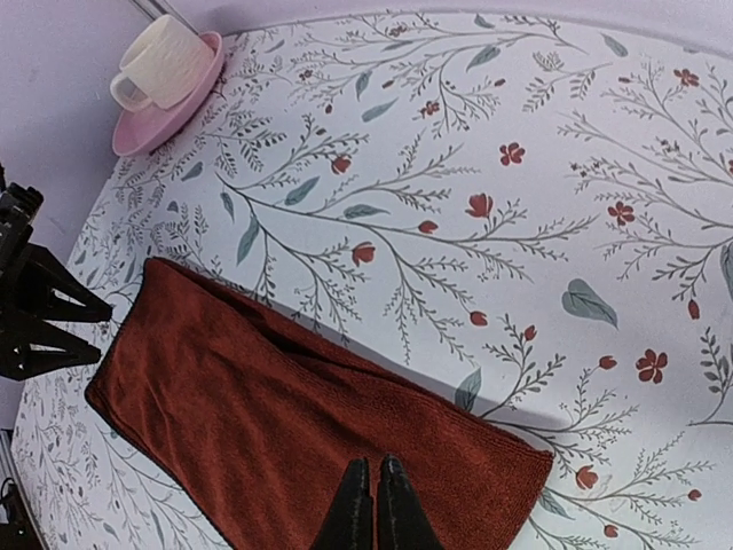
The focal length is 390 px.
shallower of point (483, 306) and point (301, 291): point (483, 306)
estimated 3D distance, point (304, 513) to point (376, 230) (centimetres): 17.0
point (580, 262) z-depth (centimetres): 17.9
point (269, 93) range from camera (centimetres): 34.0
